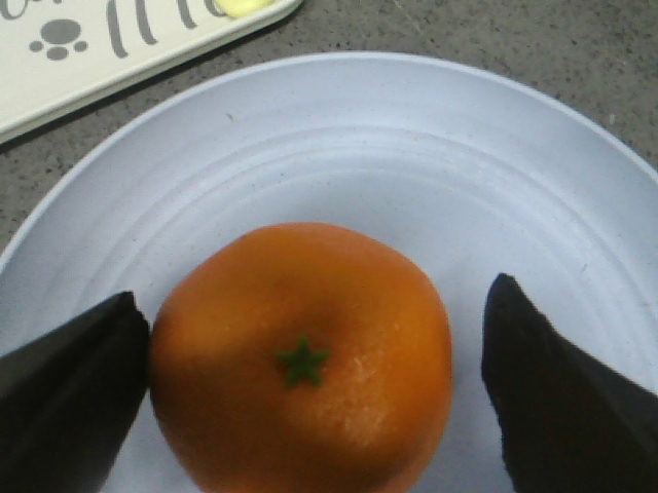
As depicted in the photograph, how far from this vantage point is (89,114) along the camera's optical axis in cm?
18.8

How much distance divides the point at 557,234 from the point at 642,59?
0.335ft

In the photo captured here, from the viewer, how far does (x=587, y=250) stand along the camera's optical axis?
0.563 feet

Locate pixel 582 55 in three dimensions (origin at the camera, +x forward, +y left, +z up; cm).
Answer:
(21.6, -10.7, 7.1)

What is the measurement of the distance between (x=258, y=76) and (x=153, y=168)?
1.76 inches

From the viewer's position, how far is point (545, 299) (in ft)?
0.558

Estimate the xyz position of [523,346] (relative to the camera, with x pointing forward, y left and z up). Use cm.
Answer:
(9.2, -3.5, -2.2)

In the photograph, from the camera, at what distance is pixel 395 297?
112mm

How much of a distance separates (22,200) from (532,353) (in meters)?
0.168

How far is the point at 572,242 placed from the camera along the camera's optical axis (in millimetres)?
173

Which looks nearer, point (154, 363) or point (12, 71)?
point (154, 363)

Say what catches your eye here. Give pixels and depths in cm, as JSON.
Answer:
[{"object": "plate", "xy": [360, 144], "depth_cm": 18.0}]

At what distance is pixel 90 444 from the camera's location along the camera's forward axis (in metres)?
0.082

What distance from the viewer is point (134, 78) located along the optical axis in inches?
7.26

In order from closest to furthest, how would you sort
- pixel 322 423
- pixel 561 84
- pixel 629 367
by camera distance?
pixel 322 423 → pixel 629 367 → pixel 561 84

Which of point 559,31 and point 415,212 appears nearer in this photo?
point 415,212

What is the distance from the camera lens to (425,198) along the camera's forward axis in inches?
7.08

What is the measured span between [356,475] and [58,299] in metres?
0.100
